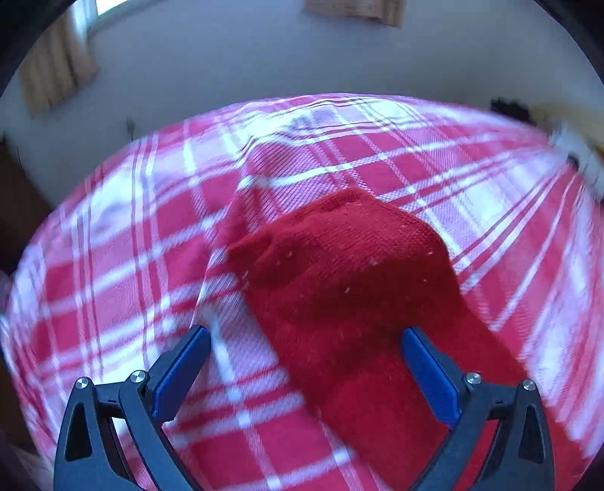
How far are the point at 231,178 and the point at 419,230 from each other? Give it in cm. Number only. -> 12.5
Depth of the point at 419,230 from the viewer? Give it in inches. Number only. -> 4.0
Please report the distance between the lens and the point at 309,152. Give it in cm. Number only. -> 17.2
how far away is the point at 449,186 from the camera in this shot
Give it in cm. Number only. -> 16.4
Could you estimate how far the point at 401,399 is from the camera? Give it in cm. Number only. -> 9.0
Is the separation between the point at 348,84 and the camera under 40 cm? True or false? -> false
